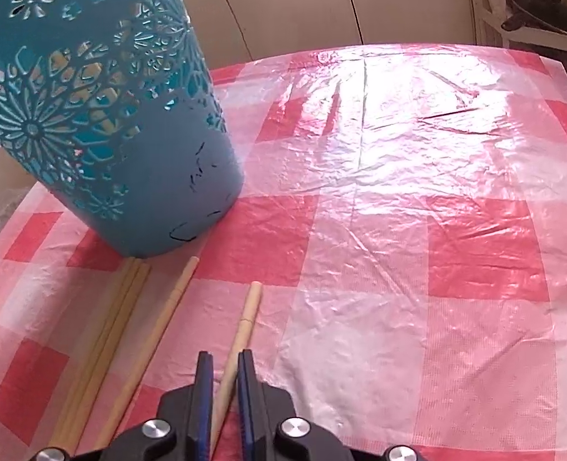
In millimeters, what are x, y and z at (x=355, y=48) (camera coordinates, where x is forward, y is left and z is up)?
(306, -78, 184)

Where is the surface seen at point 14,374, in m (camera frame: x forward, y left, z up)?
(0.144, 0.160, -0.082)

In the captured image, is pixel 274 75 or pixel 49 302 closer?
pixel 49 302

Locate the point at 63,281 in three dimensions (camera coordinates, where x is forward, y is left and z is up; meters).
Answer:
(0.189, 0.144, -0.030)

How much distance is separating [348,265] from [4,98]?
6.22 inches

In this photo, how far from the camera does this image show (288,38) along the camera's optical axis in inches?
38.69

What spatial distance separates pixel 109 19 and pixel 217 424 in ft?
0.513

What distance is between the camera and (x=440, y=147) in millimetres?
181

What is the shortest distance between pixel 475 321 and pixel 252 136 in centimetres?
18.6

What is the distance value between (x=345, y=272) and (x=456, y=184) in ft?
0.257

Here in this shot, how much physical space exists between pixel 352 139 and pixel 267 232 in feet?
0.280

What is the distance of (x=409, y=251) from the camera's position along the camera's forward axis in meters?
0.141

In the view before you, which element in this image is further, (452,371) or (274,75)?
(274,75)

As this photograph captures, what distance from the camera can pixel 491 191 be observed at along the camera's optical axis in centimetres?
15.0

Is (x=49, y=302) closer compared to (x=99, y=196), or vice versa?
(x=99, y=196)

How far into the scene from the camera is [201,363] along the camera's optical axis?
11.0 cm

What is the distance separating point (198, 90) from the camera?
0.491ft

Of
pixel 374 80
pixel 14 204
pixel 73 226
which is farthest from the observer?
pixel 14 204

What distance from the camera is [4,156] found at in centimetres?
87.3

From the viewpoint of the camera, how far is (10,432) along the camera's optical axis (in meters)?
0.115

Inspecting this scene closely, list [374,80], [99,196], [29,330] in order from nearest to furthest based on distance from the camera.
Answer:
[99,196], [29,330], [374,80]

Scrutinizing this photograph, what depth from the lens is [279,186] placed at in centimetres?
19.2

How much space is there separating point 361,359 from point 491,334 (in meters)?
0.051
